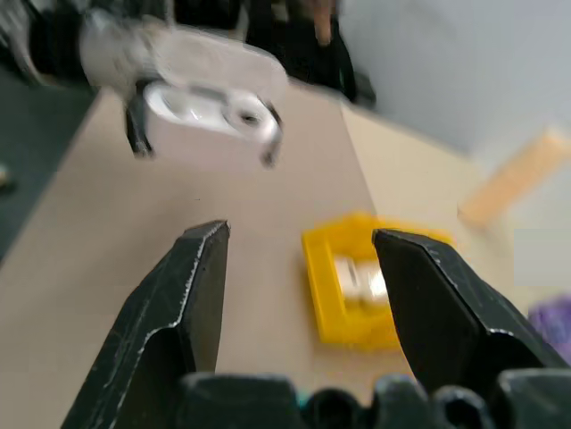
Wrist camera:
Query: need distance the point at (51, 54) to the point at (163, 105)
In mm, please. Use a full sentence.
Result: distance from the point at (51, 54) to the point at (163, 105) is roughly 216 mm
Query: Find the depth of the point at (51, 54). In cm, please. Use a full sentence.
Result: Looking through the camera, the point at (51, 54) is about 28.1 cm away.
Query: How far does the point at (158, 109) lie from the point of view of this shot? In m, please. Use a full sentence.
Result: The point at (158, 109) appears at a camera distance of 0.136 m.
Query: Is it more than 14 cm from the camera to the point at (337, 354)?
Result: yes
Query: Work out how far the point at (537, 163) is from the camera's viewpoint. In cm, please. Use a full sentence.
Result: In camera coordinates, the point at (537, 163) has a depth of 54.4 cm.
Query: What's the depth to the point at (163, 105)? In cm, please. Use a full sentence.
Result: The point at (163, 105) appears at a camera distance of 13.9 cm.
